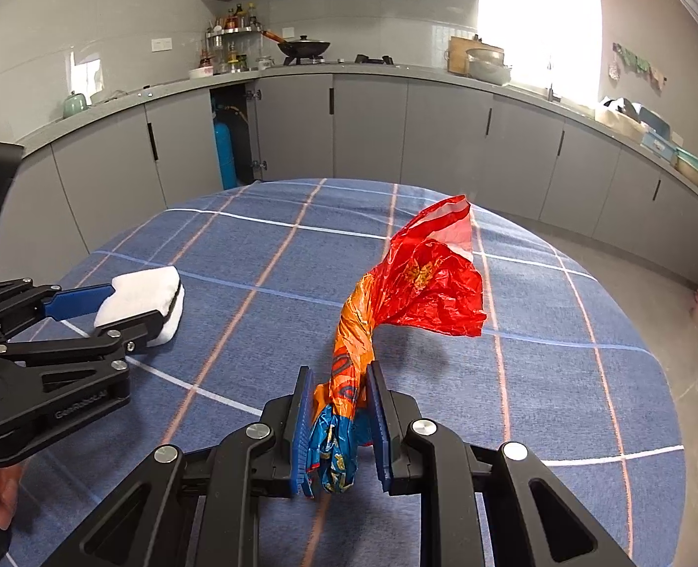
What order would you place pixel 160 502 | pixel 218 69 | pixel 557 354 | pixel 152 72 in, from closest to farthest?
pixel 160 502, pixel 557 354, pixel 152 72, pixel 218 69

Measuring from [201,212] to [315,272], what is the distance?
16.6 cm

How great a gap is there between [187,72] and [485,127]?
72.41 inches

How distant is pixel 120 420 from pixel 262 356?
102mm

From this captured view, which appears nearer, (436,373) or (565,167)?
(436,373)

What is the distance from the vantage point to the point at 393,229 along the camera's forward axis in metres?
0.29

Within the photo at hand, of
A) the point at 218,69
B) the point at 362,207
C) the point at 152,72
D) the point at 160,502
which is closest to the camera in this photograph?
the point at 160,502

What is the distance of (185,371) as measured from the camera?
164mm

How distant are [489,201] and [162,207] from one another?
1631mm

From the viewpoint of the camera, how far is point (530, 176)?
4.547ft

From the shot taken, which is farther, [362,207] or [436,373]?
[362,207]

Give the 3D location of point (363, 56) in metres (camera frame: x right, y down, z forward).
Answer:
(0.101, -1.298, 1.376)

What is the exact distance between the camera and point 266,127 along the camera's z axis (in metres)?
1.55

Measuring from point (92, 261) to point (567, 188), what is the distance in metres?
1.96

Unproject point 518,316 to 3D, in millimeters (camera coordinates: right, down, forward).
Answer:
(129, 24, 204)

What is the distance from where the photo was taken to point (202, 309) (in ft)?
0.67

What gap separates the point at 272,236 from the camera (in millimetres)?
278

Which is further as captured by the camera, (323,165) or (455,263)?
(323,165)

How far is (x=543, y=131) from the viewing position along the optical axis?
3.953 feet

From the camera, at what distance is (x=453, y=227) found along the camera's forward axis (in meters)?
0.16

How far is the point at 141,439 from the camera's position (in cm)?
12.4

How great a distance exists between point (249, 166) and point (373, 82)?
914mm

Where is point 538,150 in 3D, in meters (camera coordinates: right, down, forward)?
(1.017, -0.718, 1.276)
